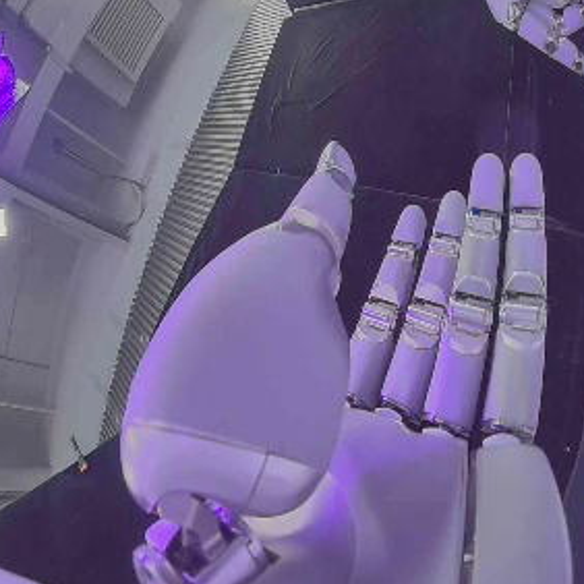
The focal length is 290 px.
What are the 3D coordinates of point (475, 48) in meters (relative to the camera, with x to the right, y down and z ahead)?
(0.607, -0.639, 0.655)

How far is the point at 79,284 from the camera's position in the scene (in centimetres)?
158.8

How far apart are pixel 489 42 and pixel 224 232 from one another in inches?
44.98

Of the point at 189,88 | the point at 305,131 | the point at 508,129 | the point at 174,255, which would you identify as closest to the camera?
the point at 508,129

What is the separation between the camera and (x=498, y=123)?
601 mm

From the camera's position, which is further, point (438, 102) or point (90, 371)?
point (90, 371)

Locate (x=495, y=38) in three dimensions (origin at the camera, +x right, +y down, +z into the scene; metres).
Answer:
(0.680, -0.668, 0.615)

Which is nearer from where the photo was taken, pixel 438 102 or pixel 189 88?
pixel 438 102

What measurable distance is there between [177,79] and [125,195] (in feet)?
2.493

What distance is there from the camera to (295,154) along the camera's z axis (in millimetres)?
980

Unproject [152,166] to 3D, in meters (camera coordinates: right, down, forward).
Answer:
(-0.924, -0.625, 1.632)

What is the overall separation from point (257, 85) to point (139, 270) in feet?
3.407

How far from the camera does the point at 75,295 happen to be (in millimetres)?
1579

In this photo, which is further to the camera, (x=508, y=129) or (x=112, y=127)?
(x=112, y=127)

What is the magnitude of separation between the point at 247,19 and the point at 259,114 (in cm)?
83.2

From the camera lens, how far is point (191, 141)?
144.3 cm

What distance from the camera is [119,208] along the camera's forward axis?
65.63 inches

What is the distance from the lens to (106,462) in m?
0.796

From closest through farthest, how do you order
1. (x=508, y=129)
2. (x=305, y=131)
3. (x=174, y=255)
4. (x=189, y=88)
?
(x=508, y=129) < (x=305, y=131) < (x=174, y=255) < (x=189, y=88)

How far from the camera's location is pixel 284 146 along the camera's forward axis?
1.015 meters

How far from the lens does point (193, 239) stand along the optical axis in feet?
4.151

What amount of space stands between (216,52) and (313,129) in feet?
3.783

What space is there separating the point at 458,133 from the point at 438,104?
0.113 meters
